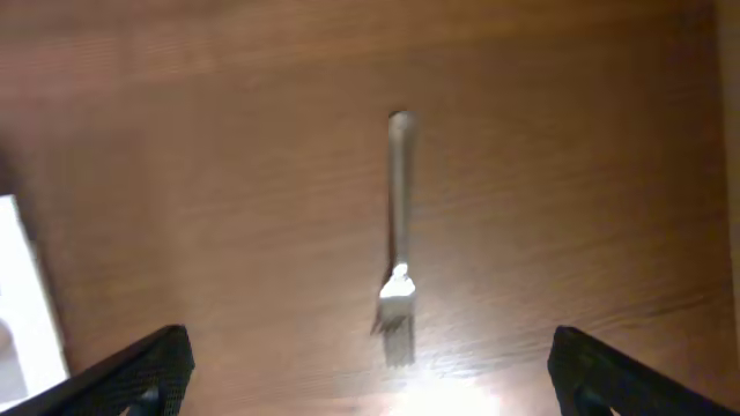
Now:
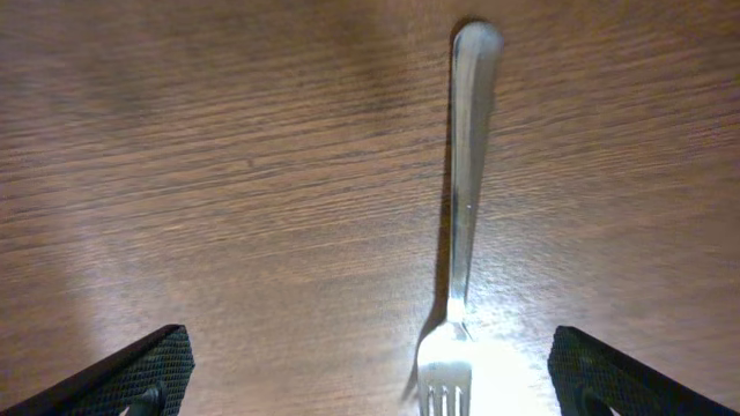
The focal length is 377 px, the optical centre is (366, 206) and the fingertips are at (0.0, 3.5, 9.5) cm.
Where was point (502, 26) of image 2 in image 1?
[416, 113]
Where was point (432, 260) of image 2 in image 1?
[384, 239]
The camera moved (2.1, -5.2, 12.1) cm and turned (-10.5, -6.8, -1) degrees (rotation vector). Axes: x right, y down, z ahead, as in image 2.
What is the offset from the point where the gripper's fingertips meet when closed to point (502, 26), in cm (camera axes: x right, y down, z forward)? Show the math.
In image 1: (416, 113)
Lens distortion: small
Corrected for the turn = (416, 113) rotated by (10.5, 6.8, 1) degrees = (470, 33)
Shift in x = 470 − 502 = -32 px
Pixels from centre = 470 − 366 = 104 px
Depth = (focal length × move right − pixels from centre × move ahead) / shift = (377 × 2.1 − 104 × 12.1) / (-32) = (791.7 − 1258.4) / (-32) = -466.7 / (-32) = 14.6 cm
Right of the camera = (x − centre x) × depth / focal length = (502 − 366) × 14.6 / 377 = 5.3 cm
Down from the camera = (y − centre y) × depth / focal length = (26 − 206) × 14.6 / 377 = -7.0 cm
From the fingertips = (right, down, depth) − fingertips = (5.3, -7.0, 14.6) − (0.0, 3.5, 9.5) = (5.3, -10.5, 5.1) cm
Between the fingers? no
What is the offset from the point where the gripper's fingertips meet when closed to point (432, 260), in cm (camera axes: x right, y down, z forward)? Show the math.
In image 1: (384, 239)
Lens distortion: small
Corrected for the turn = (384, 239) rotated by (10.5, 6.8, 1) degrees = (429, 170)
Shift in y = 170 − 260 = -90 px
Pixels from centre = 170 − 206 = -36 px
Depth = (focal length × move down − pixels from centre × move ahead) / shift = (377 × (-5.2) − (-36) × 12.1) / (-90) = (-1960.4 − (-435.6)) / (-90) = -1524.8 / (-90) = 16.9 cm
Right of the camera = (x − centre x) × depth / focal length = (432 − 366) × 16.9 / 377 = 3.0 cm
Down from the camera = (y − centre y) × depth / focal length = (260 − 206) × 16.9 / 377 = 2.4 cm
From the fingertips = (right, down, depth) − fingertips = (3.0, 2.4, 16.9) − (0.0, 3.5, 9.5) = (3.0, -1.1, 7.4) cm
Between the fingers? no
